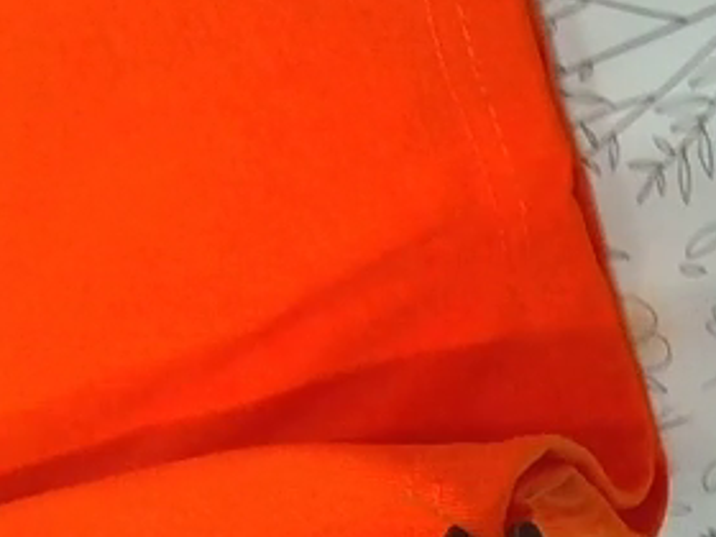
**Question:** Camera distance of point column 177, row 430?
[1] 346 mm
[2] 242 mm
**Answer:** [2] 242 mm

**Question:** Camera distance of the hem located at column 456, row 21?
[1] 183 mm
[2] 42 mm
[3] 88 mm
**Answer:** [1] 183 mm

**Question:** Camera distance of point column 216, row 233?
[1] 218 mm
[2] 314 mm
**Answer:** [1] 218 mm

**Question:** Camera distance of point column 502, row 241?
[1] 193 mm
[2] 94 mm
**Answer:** [1] 193 mm

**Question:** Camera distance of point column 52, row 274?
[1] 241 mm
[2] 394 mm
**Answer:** [1] 241 mm

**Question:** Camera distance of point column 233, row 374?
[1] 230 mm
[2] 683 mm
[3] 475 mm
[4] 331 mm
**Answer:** [1] 230 mm

